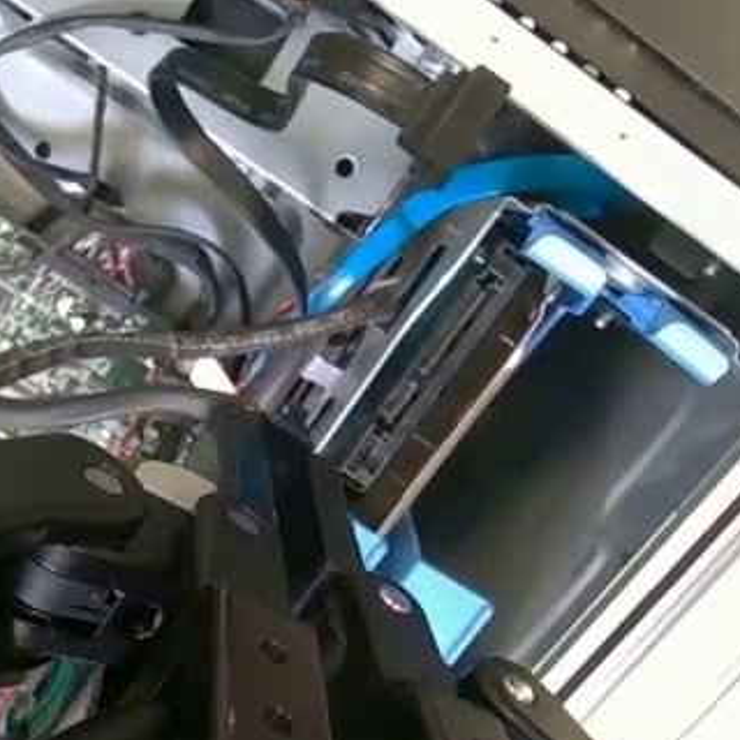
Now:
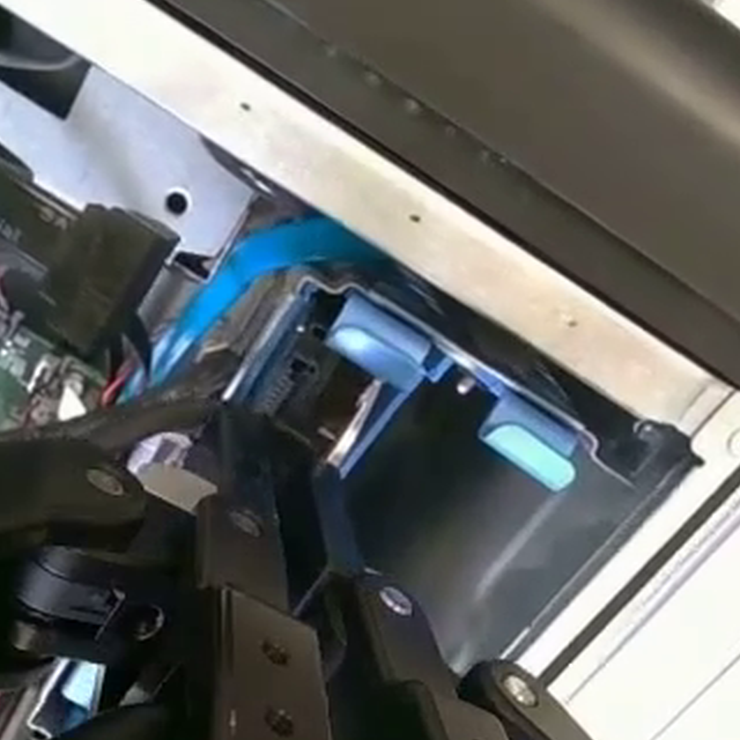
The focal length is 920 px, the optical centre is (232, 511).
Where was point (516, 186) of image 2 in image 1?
[707, 112]
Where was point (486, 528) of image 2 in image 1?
[605, 460]
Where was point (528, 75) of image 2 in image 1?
[724, 21]
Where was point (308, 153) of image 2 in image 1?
[543, 81]
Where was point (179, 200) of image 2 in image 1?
[347, 165]
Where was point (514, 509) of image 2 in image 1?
[635, 439]
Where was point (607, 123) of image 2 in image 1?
out of view
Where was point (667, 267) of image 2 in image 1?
out of view
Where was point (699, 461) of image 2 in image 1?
out of view
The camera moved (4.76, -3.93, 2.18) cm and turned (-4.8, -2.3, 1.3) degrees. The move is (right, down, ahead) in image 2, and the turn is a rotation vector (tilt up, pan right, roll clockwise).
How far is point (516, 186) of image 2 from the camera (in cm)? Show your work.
Match in image 1: (707, 112)
Lens distortion: small
Corrected for the turn = (707, 112) rotated by (4.8, 2.3, -1.3) degrees = (766, -6)
Shift in x = 766 - 516 = 250 px
Pixels from centre = 766 - 232 = 534 px
Depth = (focal length * move right - pixels from centre * move ahead) / shift = (920 * 4.76 - 534 * 2.18) / 250 = (4379.2 - 1164.12) / 250 = 3215.08 / 250 = 12.9 cm
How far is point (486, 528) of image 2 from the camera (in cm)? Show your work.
Match in image 1: (605, 460)
Lens distortion: small
Corrected for the turn = (605, 460) rotated by (4.8, 2.3, -1.3) degrees = (650, 371)
Shift in x = 650 - 486 = 164 px
Pixels from centre = 650 - 232 = 418 px
Depth = (focal length * move right - pixels from centre * move ahead) / shift = (920 * 4.76 - 418 * 2.18) / 164 = (4379.2 - 911.24) / 164 = 3467.96 / 164 = 21.1 cm
